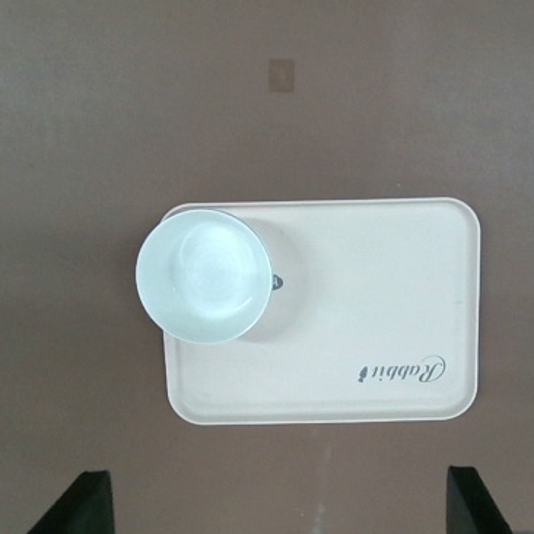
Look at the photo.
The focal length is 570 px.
Q1. How wide do my fingers need to spread to hold the white bowl-like cup located at [204, 266]?
A) 24.0 cm
B) 11.9 cm
A1. B) 11.9 cm

Q2. How far away from the viewer does the white bowl-like cup located at [204, 266] sit?
A) 26.6 cm
B) 210.0 cm
C) 105.5 cm
D) 53.0 cm
A2. D) 53.0 cm

